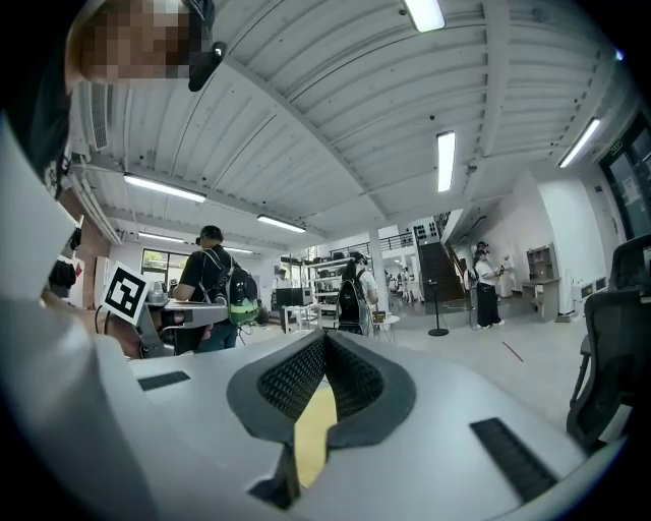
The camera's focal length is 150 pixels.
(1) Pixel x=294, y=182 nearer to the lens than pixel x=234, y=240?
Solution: Yes
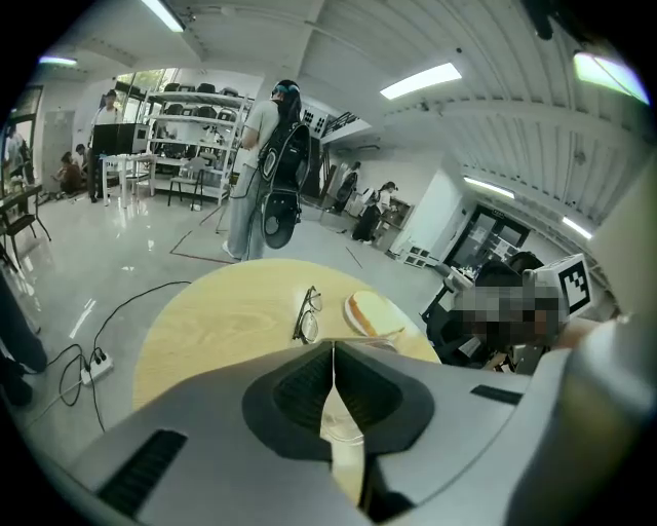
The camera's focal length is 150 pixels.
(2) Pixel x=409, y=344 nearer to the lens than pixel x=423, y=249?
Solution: Yes
